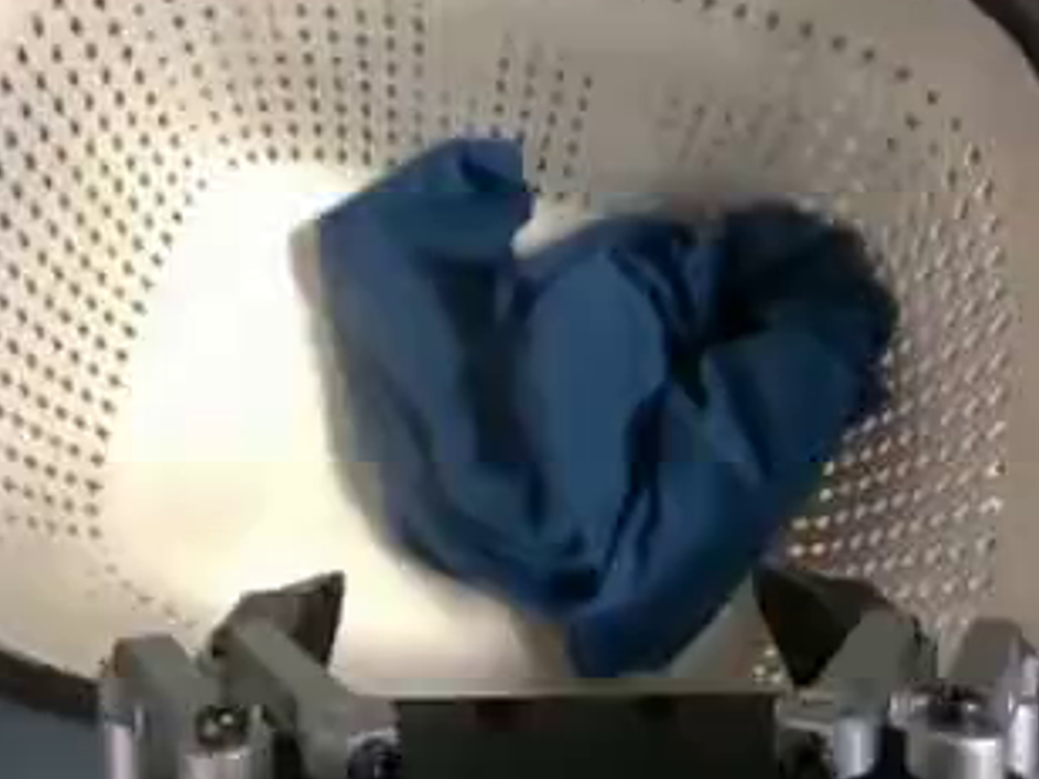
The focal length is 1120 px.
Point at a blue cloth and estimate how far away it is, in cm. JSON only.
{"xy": [612, 389], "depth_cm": 46.9}
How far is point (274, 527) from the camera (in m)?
0.528
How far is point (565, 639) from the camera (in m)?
0.515
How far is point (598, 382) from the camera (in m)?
0.468
